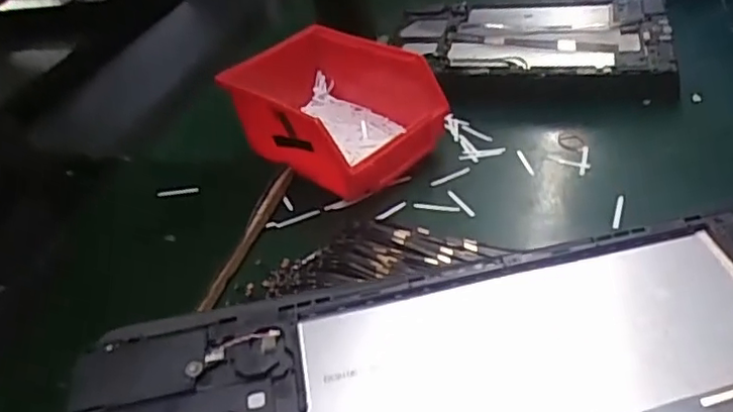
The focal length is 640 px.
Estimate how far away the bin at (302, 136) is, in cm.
47.8
